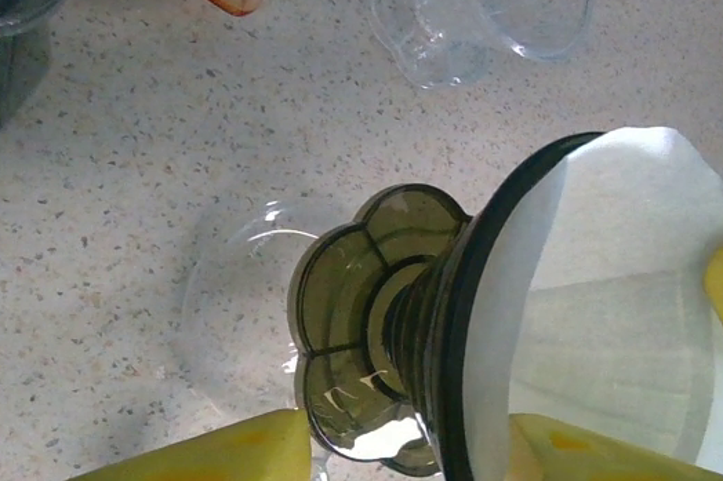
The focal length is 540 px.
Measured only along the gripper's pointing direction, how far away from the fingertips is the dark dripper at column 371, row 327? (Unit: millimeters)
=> 71mm
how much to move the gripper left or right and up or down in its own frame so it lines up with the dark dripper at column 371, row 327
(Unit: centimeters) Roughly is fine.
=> 1cm to the left, 3cm down
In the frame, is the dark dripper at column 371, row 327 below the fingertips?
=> no
